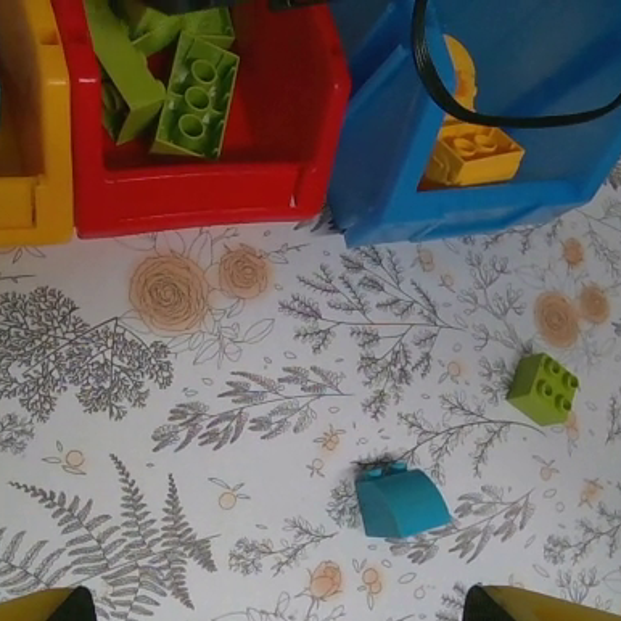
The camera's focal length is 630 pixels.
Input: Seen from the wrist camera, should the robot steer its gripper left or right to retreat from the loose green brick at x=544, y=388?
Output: Left.
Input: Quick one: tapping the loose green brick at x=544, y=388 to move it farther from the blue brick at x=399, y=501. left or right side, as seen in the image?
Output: Left.
